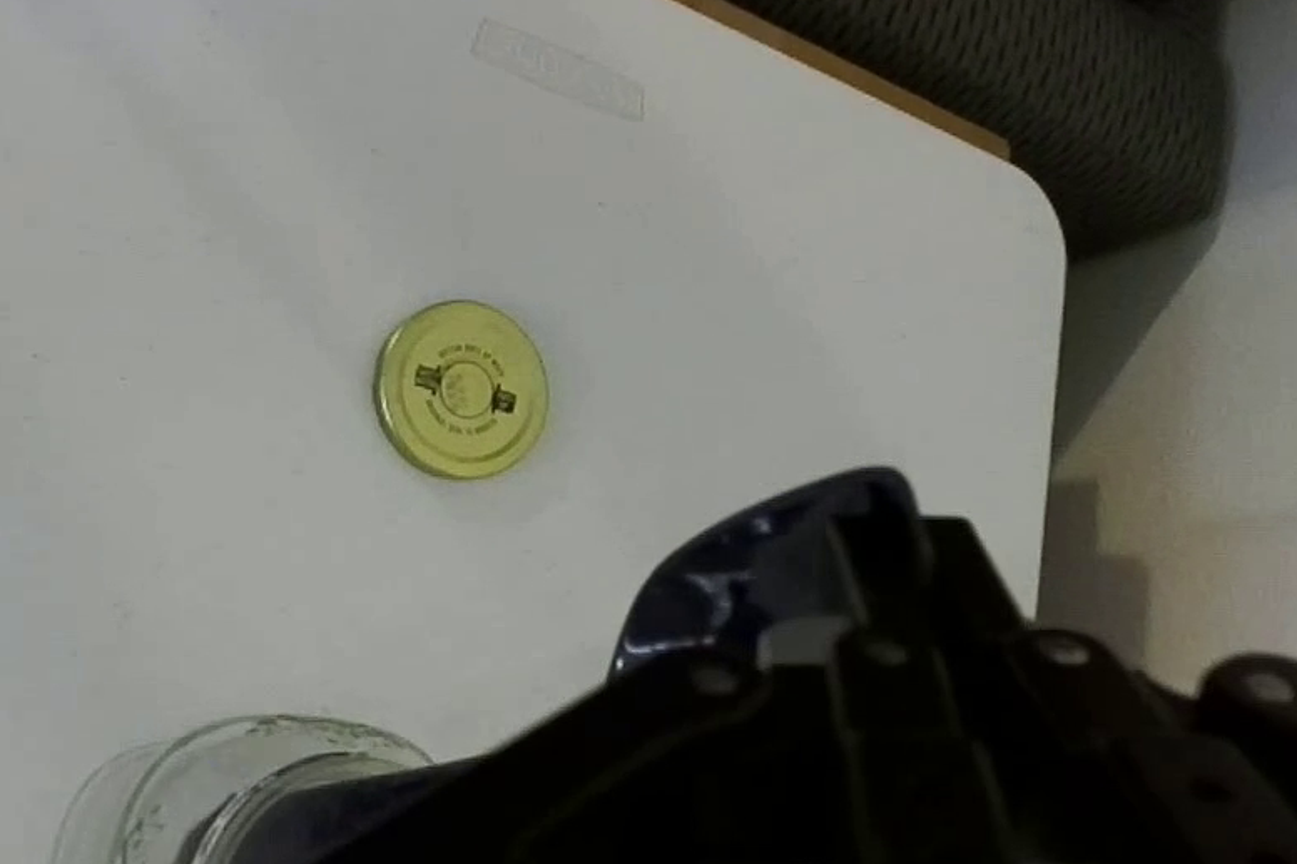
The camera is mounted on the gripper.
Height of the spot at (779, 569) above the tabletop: 29.5 cm.
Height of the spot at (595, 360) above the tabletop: 0.0 cm.
